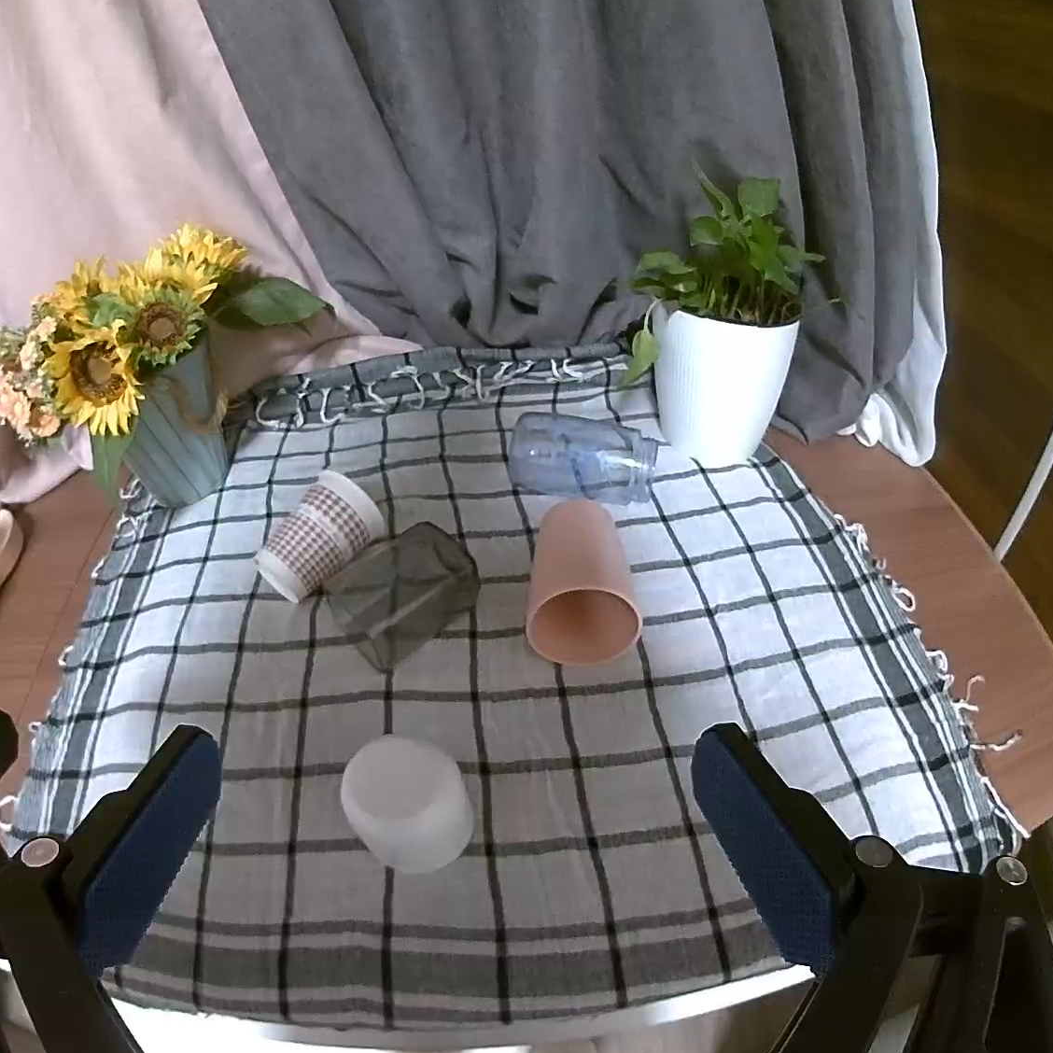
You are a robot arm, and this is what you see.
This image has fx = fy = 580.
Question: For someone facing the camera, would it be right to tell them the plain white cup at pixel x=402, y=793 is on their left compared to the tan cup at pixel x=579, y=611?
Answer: no

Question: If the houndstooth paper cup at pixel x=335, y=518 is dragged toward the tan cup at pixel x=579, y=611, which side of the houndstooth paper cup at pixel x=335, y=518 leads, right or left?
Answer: right

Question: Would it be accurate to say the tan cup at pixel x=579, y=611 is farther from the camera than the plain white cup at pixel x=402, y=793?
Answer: yes

